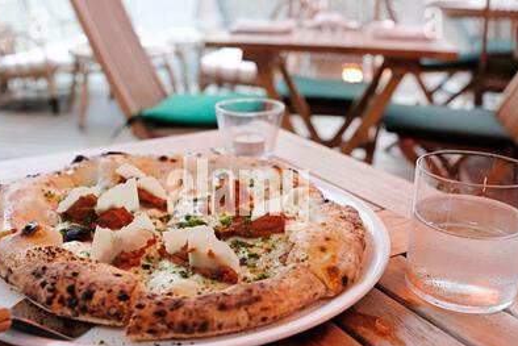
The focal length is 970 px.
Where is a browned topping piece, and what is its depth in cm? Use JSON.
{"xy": [253, 226], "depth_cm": 79.5}
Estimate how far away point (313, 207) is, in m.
0.84
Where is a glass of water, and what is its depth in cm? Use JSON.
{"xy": [250, 125], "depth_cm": 105.3}
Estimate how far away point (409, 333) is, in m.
0.71
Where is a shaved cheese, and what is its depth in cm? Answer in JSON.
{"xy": [201, 247], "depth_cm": 72.5}
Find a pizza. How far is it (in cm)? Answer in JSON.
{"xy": [168, 244], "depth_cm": 75.0}
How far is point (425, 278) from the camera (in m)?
0.75
